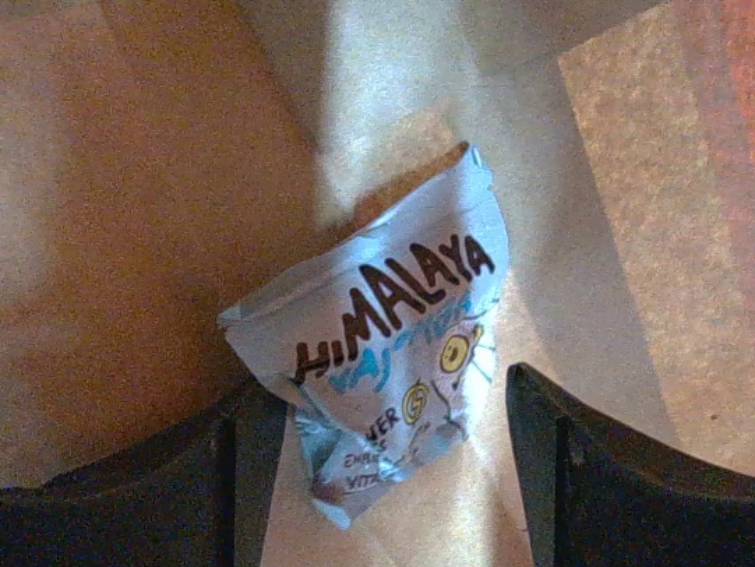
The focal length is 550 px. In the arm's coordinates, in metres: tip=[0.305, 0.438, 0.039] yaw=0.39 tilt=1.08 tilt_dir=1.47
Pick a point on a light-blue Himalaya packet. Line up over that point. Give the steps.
Light-blue Himalaya packet: at (391, 344)
Going straight down, the gripper lands at: (395, 374)
Error right in the picture ≈ -0.008 m
Error up in the picture ≈ 0.009 m
Picture right, in the arm's axes = (cos(yaw), sin(yaw)) = (cos(0.39), sin(0.39)) = (0.925, 0.380)
Picture up, in the arm's axes = (-sin(yaw), cos(yaw)) = (-0.380, 0.925)
Move = error right × picture right + error up × picture up = -0.008 × (0.925, 0.380) + 0.009 × (-0.380, 0.925) = (-0.011, 0.005) m
Target = tip + move = (0.305, 0.438) + (-0.011, 0.005) = (0.294, 0.443) m
Distance to move = √((-0.011)² + 0.005²) = 0.012 m
Lined up before the move (within 0.02 m)? 0.012 < 0.02, so yes
